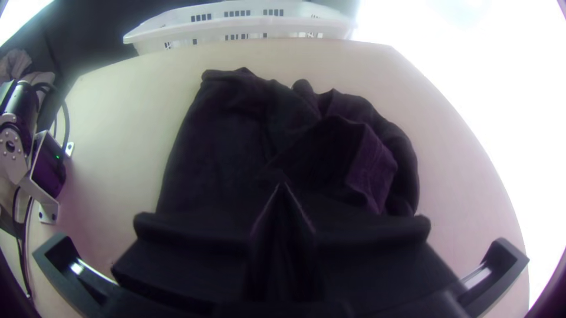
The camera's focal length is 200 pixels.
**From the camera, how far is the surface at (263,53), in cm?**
approximately 31.9 centimeters

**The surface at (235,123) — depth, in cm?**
approximately 19.5 centimeters

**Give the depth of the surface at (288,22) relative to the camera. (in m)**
approximately 0.362 meters

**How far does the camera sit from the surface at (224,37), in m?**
approximately 0.354 meters

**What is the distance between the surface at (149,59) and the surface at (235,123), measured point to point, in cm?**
approximately 24.8 centimeters

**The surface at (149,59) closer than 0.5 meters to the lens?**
yes

